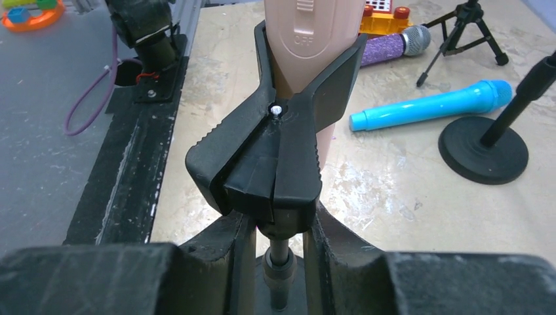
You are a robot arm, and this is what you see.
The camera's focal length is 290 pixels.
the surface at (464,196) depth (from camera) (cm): 36.3
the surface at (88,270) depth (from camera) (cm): 3.3
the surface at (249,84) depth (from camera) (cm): 51.7
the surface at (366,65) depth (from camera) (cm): 51.8
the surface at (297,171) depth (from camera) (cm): 8.0
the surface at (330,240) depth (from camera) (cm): 8.1
